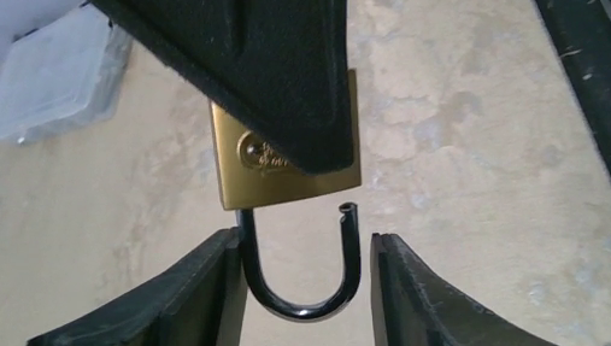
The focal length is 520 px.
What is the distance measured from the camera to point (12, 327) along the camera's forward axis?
0.531 metres

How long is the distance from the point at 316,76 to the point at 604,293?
21.1 cm

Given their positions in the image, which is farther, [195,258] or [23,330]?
[23,330]

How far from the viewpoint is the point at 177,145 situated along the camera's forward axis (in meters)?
0.479

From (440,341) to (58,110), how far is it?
57.0 centimetres

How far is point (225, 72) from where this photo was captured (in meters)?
0.107

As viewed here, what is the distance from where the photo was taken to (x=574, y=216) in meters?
0.264

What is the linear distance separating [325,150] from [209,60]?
33mm

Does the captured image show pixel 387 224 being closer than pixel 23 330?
Yes

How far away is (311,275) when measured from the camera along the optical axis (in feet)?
1.135

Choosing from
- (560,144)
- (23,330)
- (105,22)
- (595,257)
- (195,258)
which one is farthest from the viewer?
(105,22)

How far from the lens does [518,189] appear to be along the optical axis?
286 millimetres

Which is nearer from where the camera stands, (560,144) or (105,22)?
(560,144)

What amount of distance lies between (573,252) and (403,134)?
130mm

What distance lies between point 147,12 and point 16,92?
2.047ft

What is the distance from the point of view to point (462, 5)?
0.351 m

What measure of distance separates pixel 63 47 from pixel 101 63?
8.7cm

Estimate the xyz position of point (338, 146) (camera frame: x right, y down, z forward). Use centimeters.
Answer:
(0.8, -0.6, 12.0)

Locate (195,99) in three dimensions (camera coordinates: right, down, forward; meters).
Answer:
(-0.101, -0.069, 0.487)

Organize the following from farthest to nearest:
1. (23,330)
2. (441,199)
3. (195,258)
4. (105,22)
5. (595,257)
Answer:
(105,22), (23,330), (441,199), (595,257), (195,258)

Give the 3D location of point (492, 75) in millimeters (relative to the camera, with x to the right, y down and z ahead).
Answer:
(118, -62, 319)

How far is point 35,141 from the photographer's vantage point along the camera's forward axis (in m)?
0.643

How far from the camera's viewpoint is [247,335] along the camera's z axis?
1.180 ft
